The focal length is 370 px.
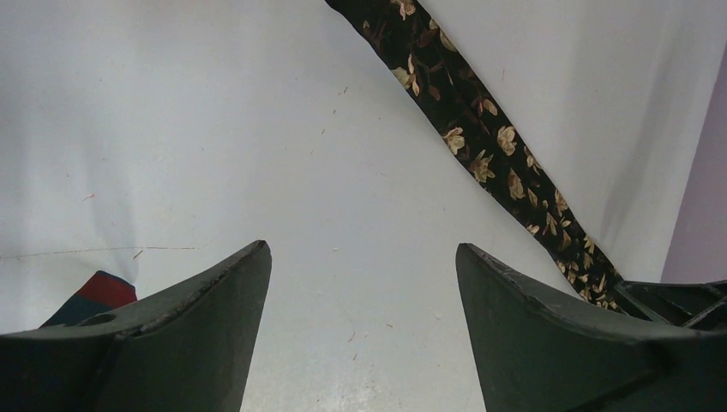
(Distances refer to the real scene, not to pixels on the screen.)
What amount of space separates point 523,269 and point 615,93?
0.761ft

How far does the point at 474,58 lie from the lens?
29.8 centimetres

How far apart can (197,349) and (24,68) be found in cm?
16.4

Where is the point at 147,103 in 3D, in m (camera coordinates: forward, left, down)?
(0.187, 0.112, -0.053)

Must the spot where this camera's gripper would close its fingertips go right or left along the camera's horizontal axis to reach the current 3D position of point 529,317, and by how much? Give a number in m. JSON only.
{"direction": "right", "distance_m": 0.040}

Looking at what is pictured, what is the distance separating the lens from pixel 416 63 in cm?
25.3

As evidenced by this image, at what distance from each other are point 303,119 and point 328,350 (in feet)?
0.56

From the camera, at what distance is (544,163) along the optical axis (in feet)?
1.23

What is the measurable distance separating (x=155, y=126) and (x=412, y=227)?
192 mm

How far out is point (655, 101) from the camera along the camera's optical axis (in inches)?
18.78

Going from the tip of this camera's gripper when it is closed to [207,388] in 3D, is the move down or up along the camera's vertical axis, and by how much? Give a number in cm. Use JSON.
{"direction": "down", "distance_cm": 2.8}

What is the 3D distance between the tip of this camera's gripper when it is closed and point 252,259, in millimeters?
43

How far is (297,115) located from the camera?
0.23 metres

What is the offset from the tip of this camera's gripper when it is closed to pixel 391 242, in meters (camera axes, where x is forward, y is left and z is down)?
(0.141, -0.022, 0.010)

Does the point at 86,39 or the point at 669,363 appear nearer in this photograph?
the point at 669,363

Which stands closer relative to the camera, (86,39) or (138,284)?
(86,39)

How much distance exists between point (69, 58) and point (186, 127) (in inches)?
2.20

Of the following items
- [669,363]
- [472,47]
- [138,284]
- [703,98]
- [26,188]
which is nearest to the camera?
[669,363]

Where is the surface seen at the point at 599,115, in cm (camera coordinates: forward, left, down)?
(41.1, -26.3, -10.3)

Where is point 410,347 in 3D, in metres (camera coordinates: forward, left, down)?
(0.325, -0.039, 0.124)

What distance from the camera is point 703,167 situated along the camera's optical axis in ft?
2.04

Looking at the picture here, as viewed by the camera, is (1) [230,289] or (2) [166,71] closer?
(1) [230,289]

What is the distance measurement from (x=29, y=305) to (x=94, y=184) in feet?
0.22

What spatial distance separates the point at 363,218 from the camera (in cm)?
27.2

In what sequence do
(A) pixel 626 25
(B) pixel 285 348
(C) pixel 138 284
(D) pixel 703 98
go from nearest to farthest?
(C) pixel 138 284
(B) pixel 285 348
(A) pixel 626 25
(D) pixel 703 98

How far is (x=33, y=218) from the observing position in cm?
17.3

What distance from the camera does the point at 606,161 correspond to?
44.0 centimetres
